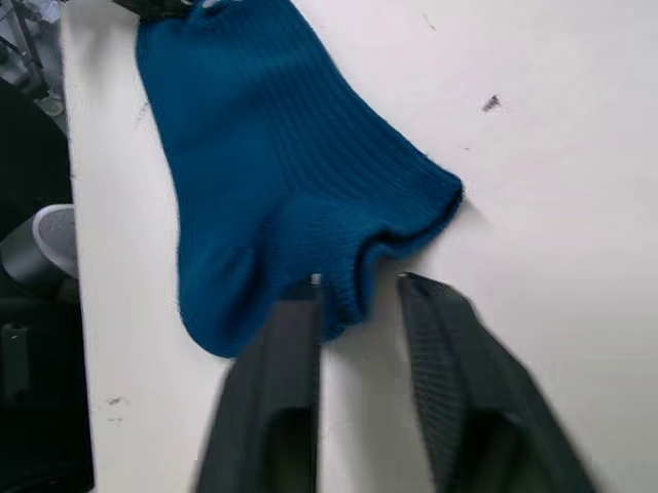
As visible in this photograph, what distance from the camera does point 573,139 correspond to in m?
0.113

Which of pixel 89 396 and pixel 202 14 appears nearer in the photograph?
pixel 89 396

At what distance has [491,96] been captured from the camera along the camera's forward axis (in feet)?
0.415

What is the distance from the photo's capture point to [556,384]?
9.1cm

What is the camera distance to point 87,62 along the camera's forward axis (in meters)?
0.215

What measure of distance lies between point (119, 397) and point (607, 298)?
0.141 metres

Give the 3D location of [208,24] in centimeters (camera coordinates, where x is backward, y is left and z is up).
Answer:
(-19.0, 5.7, 10.7)

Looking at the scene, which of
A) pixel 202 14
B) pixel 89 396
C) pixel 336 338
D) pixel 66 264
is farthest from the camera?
pixel 66 264

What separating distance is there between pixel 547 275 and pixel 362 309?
0.157 ft

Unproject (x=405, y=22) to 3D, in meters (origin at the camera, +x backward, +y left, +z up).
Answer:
(-0.151, -0.030, 0.086)

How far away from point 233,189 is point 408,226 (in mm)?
66

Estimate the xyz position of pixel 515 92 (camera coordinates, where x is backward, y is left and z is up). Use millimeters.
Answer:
(-125, -59, 49)

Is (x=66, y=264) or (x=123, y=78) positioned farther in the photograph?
(x=66, y=264)

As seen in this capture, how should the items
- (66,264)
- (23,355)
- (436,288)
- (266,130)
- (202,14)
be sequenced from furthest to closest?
(66,264)
(23,355)
(202,14)
(266,130)
(436,288)

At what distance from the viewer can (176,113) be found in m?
0.174

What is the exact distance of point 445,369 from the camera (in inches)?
2.63

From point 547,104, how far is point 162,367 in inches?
5.65

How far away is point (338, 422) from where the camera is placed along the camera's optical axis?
101mm

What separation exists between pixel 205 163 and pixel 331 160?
0.054 metres

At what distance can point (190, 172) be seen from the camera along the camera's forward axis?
6.25 inches

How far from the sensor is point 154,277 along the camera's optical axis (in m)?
0.141

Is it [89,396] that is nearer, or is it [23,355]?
[89,396]
